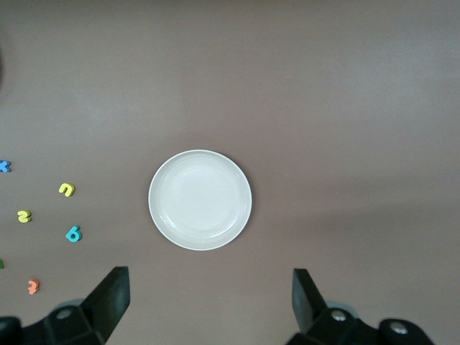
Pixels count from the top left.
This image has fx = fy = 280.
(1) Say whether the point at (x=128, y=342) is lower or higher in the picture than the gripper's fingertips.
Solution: lower
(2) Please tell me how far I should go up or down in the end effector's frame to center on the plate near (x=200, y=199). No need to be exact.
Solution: down by 4 cm
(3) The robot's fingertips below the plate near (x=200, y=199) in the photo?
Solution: yes
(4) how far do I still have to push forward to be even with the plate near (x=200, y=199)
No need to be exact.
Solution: 39 cm
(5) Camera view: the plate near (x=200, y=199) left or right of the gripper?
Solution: left
